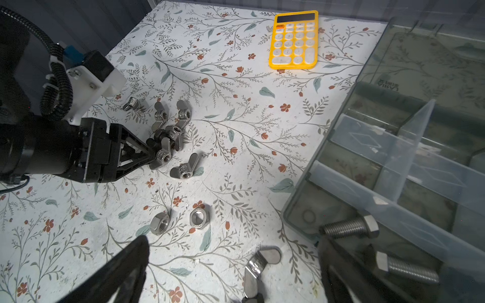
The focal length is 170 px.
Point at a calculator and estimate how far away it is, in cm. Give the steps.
Position in the image: (293, 51)
Edge pixels: (271, 39), (317, 40)
Size in the image = √((317 - 271)² + (40 - 39)²) = 46 px
Real size ≈ 8.6 cm
Depth = focal length × real size / size in the image = 170 × 8.6 / 46 = 31.8 cm
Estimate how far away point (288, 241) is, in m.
0.204
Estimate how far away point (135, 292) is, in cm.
7.8
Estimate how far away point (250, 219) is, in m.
0.222
